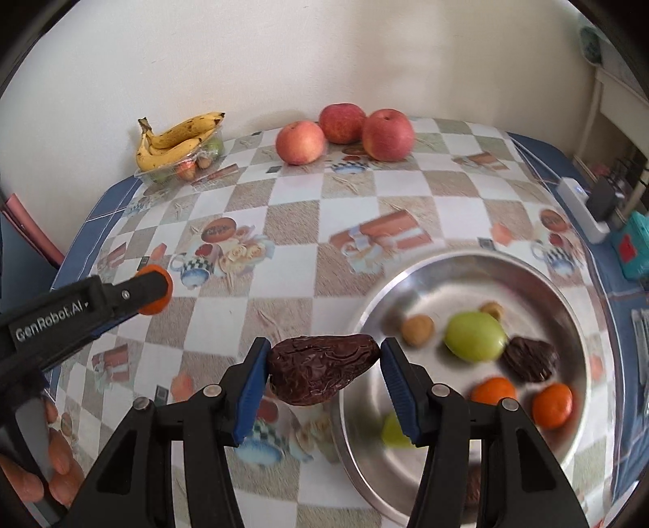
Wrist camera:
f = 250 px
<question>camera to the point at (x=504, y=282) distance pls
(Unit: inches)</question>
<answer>7 in</answer>
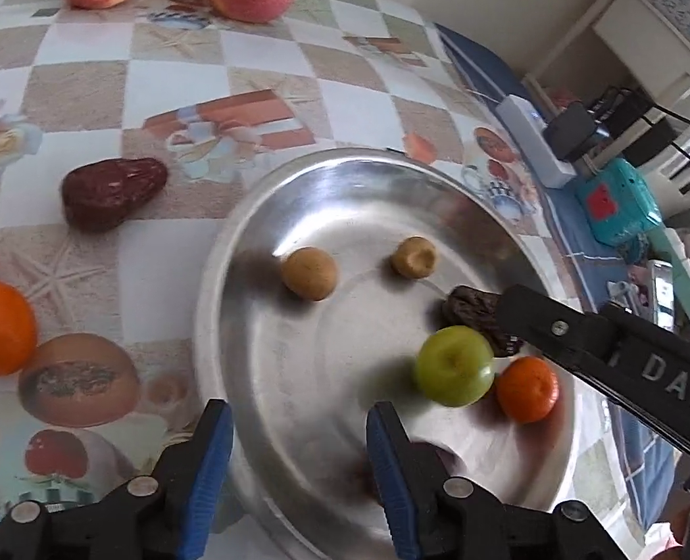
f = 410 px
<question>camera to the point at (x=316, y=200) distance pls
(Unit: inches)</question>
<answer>8 in</answer>
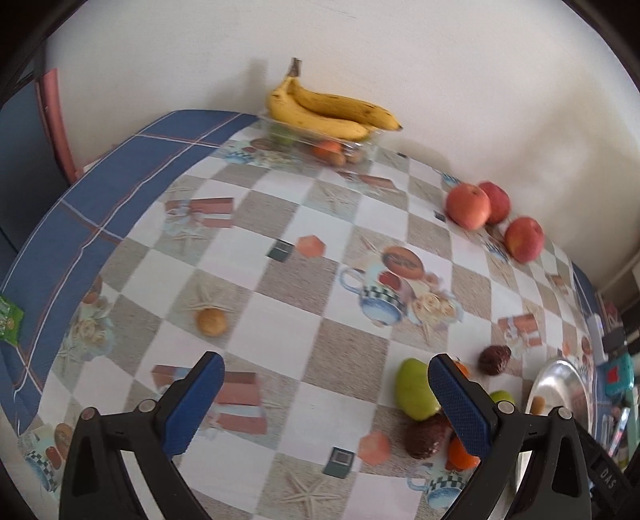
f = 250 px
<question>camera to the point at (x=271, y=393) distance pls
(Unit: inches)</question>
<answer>7 in</answer>
